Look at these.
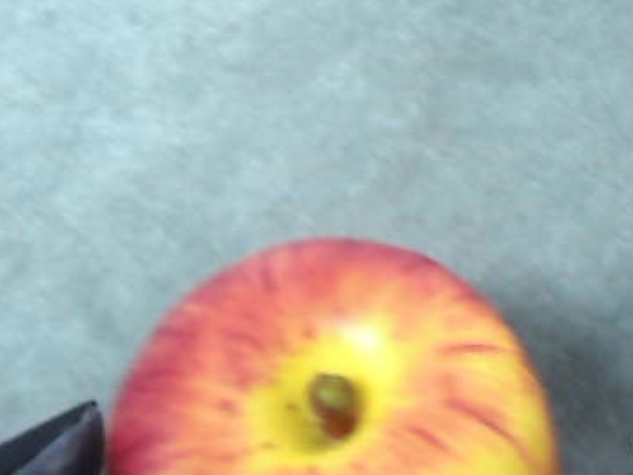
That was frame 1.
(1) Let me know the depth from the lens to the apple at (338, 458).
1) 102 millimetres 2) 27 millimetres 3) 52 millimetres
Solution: 1) 102 millimetres
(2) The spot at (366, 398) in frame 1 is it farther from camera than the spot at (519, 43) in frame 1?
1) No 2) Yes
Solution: 1) No
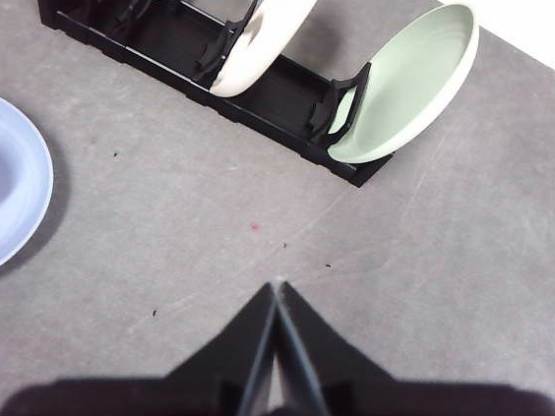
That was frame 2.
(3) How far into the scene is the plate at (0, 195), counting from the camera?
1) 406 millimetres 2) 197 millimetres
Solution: 1) 406 millimetres
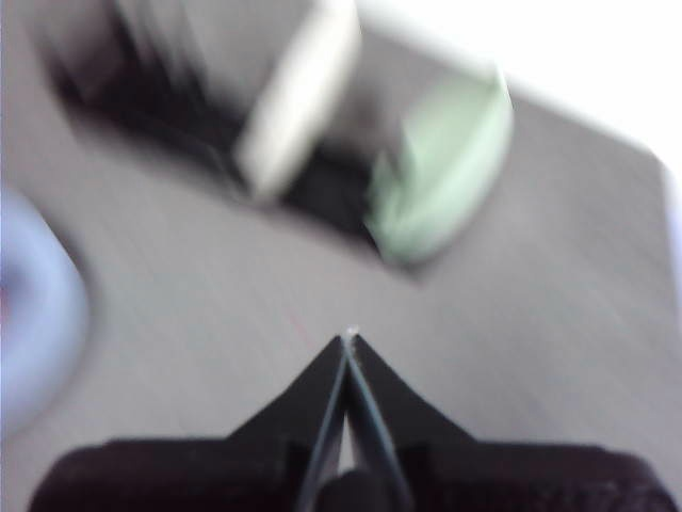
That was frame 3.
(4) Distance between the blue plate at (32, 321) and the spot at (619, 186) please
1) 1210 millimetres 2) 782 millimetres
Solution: 2) 782 millimetres
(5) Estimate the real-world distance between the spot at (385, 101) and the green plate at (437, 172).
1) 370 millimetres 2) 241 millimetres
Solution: 2) 241 millimetres
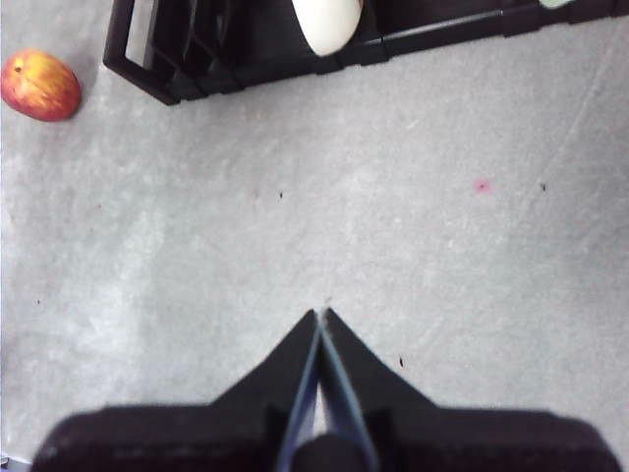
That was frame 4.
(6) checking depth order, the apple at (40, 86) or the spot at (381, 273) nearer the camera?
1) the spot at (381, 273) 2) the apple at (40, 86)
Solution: 1) the spot at (381, 273)
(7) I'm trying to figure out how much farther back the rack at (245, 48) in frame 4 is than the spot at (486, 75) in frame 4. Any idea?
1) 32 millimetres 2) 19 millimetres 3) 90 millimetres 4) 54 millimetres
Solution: 3) 90 millimetres
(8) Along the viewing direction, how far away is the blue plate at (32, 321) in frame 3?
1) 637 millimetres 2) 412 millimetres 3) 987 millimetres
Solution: 2) 412 millimetres
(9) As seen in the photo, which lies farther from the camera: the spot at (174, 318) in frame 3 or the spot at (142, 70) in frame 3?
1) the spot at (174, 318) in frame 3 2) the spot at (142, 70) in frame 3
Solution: 2) the spot at (142, 70) in frame 3
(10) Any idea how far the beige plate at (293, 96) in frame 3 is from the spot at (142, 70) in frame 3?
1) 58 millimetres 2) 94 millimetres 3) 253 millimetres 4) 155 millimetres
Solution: 3) 253 millimetres
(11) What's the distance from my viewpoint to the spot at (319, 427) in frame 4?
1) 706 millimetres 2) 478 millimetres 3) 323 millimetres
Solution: 3) 323 millimetres
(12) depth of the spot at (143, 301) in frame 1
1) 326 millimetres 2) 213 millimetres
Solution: 2) 213 millimetres
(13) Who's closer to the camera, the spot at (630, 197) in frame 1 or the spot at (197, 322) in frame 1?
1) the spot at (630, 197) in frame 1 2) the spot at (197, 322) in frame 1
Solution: 2) the spot at (197, 322) in frame 1
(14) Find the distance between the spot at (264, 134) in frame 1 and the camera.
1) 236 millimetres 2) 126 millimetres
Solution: 1) 236 millimetres
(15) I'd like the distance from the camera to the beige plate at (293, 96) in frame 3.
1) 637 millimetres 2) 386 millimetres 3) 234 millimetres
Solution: 2) 386 millimetres
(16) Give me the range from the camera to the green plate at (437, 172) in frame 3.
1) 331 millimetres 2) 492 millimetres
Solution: 2) 492 millimetres
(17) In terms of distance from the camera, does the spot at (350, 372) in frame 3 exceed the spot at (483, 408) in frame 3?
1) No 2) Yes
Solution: 1) No
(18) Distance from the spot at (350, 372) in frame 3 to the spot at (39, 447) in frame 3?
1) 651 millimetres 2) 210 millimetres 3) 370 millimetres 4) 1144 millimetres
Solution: 3) 370 millimetres
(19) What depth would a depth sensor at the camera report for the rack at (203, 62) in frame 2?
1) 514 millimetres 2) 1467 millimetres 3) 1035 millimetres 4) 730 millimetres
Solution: 1) 514 millimetres
